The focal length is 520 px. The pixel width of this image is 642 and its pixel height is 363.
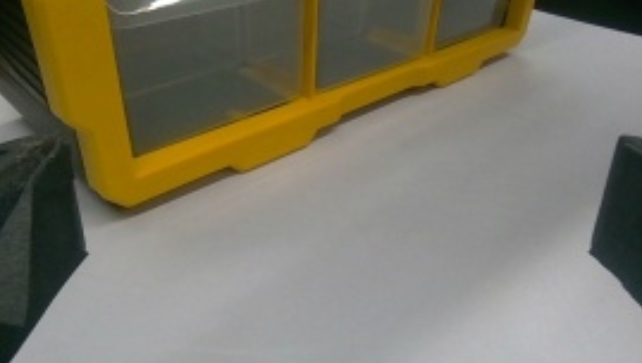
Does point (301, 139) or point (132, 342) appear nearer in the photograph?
point (132, 342)

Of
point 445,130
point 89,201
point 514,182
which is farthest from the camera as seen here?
point 445,130

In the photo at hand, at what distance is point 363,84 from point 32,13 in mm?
207

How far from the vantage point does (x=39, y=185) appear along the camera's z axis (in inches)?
3.06

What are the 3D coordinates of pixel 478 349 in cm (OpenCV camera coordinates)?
(6.1, 6.5, 20.0)

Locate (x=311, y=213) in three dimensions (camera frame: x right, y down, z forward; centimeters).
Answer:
(-0.5, 1.7, 26.6)

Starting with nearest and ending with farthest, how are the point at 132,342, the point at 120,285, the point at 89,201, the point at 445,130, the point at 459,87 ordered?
1. the point at 132,342
2. the point at 120,285
3. the point at 89,201
4. the point at 445,130
5. the point at 459,87

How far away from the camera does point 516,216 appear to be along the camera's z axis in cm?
27.6

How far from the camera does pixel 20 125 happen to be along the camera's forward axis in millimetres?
325

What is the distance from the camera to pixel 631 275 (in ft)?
0.277

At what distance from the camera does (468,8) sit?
1.361ft

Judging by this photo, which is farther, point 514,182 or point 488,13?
point 488,13

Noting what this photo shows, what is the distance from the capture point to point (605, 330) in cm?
21.1

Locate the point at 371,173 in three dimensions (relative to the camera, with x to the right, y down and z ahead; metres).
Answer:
(0.029, -0.005, 0.303)

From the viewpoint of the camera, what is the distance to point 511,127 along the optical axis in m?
0.364

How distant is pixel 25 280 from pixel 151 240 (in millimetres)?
174

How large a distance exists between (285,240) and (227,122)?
0.079 metres

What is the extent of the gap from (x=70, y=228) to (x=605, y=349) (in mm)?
202

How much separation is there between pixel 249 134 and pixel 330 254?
0.086m

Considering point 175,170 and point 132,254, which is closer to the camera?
point 132,254

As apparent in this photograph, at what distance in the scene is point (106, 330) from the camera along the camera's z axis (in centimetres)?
19.6

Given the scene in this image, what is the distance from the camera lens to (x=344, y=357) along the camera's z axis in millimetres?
193

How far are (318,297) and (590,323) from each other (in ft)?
0.370
